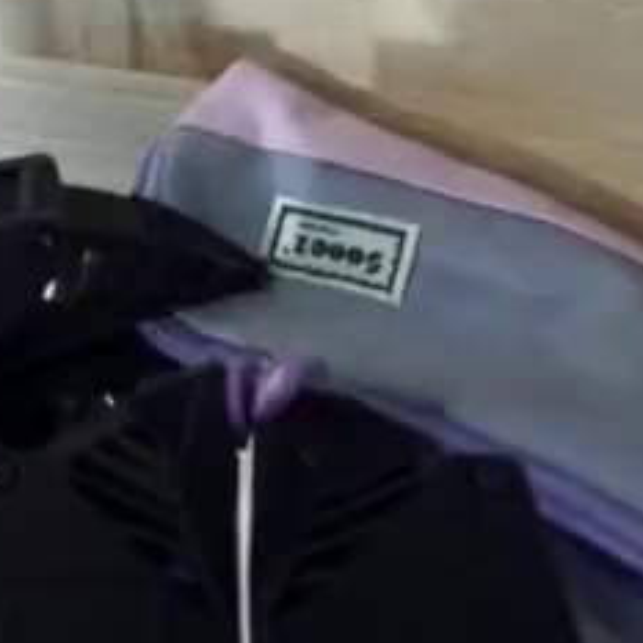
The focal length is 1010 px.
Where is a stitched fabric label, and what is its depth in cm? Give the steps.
Location: (329, 246)
Edge pixels: (268, 226), (412, 267)
Apparent size = √((412 − 268)² + (267 − 226)²) = 150 px
Actual size ≈ 3.8 cm
Depth = focal length × actual size / apparent size = 1010 × 3.8 / 150 = 25.6 cm
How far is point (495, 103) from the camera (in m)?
0.28
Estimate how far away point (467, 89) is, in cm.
27.9
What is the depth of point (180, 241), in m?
0.24
